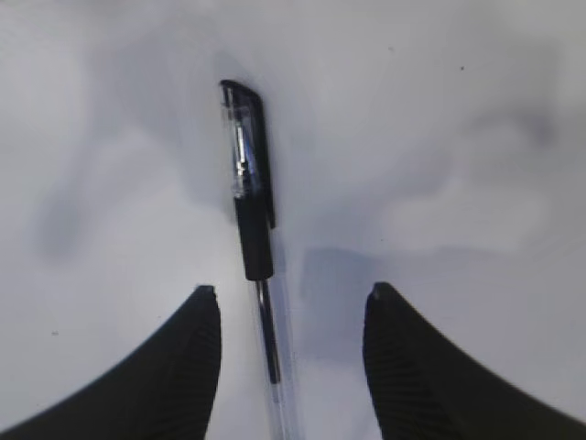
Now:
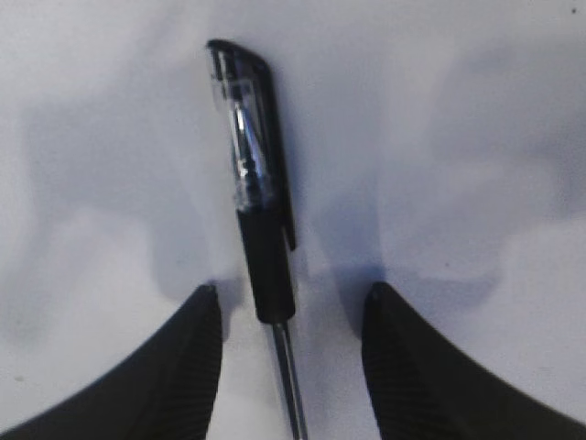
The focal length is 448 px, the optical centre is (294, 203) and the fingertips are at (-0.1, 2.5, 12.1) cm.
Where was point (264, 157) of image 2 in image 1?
[255, 160]
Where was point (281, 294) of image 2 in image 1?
[263, 259]
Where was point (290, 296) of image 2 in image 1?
[270, 261]
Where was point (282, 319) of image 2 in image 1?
[263, 277]
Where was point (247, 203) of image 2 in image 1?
[242, 191]
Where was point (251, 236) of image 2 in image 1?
[244, 216]
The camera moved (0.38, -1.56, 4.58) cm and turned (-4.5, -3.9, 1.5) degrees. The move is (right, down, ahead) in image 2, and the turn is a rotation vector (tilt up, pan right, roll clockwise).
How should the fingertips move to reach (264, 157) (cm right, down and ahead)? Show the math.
Same point in image 1: (255, 160)
Lens distortion: small
Corrected for the turn = (255, 160) rotated by (4.5, 3.9, -1.5) degrees = (284, 125)
Shift in y = 125 - 157 = -32 px
Pixels from centre = 125 - 203 = -78 px
Depth = (focal length * move down - pixels from centre * move ahead) / shift = (448 * (-1.56) - (-78) * 4.58) / (-32) = (-698.88 - (-357.24)) / (-32) = -341.64 / (-32) = 10.7 cm
Right of the camera = (x - centre x) * depth / focal length = (264 - 294) * 10.7 / 448 = -0.7 cm
Down from the camera = (y - centre y) * depth / focal length = (157 - 203) * 10.7 / 448 = -1.1 cm
Offset = (right, down, depth) - fingertips = (-0.7, -1.1, 10.7) - (-0.1, 2.5, 12.1) = (-0.6, -3.6, -1.4) cm
Would closing now pinch that exact spot? no
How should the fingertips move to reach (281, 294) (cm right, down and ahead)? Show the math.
Same point in image 1: (263, 259)
Lens distortion: small
Corrected for the turn = (263, 259) rotated by (4.5, 3.9, -1.5) degrees = (295, 224)
Shift in y = 224 - 294 = -70 px
Pixels from centre = 224 - 203 = 21 px
Depth = (focal length * move down - pixels from centre * move ahead) / shift = (448 * (-1.56) - 21 * 4.58) / (-70) = (-698.88 - 96.18) / (-70) = -795.06 / (-70) = 11.4 cm
Right of the camera = (x - centre x) * depth / focal length = (281 - 294) * 11.4 / 448 = -0.3 cm
Down from the camera = (y - centre y) * depth / focal length = (294 - 203) * 11.4 / 448 = 2.3 cm
Offset = (right, down, depth) - fingertips = (-0.3, 2.3, 11.4) - (-0.1, 2.5, 12.1) = (-0.2, -0.2, -0.7) cm
Would closing now pinch that exact spot? yes
